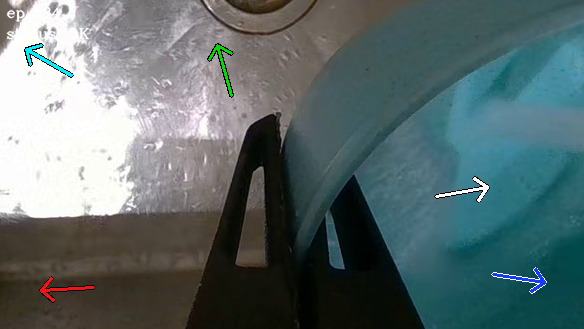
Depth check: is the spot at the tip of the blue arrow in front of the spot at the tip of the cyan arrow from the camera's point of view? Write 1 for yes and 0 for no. 1
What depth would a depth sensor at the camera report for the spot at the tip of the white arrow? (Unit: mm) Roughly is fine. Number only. 169
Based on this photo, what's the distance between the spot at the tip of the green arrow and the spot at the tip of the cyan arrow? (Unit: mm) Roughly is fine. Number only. 139
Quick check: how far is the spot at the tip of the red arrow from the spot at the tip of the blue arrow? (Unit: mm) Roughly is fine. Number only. 332
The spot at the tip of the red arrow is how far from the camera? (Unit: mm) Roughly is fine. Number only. 332
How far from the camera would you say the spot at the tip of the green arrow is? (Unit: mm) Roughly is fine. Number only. 348
